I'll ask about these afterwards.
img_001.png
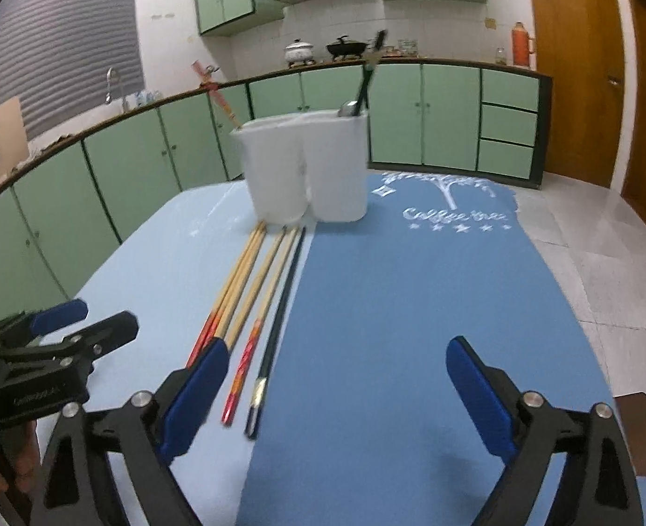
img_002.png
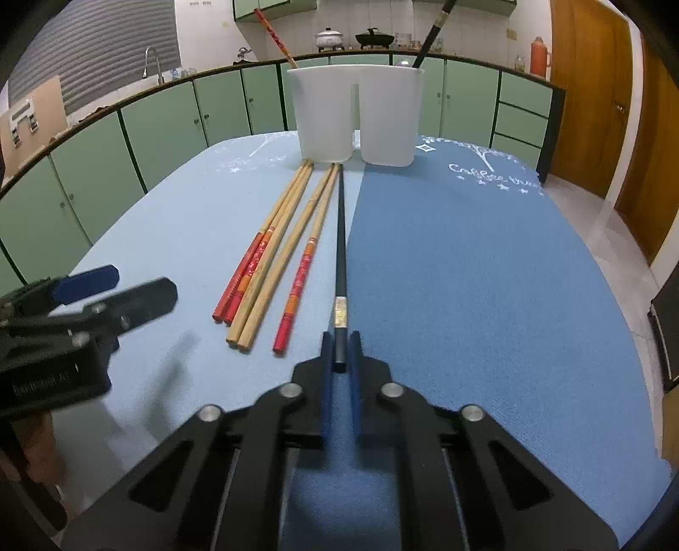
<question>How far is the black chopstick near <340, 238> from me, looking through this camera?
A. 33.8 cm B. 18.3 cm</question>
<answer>B. 18.3 cm</answer>
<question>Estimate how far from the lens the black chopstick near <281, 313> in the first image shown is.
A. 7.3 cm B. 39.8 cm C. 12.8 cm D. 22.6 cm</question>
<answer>D. 22.6 cm</answer>
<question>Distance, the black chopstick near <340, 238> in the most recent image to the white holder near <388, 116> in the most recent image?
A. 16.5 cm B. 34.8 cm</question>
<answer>A. 16.5 cm</answer>
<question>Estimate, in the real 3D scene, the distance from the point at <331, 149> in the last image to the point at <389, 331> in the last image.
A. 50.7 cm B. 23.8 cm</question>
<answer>B. 23.8 cm</answer>
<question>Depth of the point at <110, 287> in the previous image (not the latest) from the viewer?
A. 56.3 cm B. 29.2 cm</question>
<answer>B. 29.2 cm</answer>
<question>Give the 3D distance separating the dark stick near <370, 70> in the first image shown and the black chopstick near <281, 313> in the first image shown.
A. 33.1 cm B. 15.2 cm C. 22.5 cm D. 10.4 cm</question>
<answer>C. 22.5 cm</answer>
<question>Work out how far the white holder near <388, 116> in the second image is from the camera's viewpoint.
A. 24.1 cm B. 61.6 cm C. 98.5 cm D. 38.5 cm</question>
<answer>A. 24.1 cm</answer>
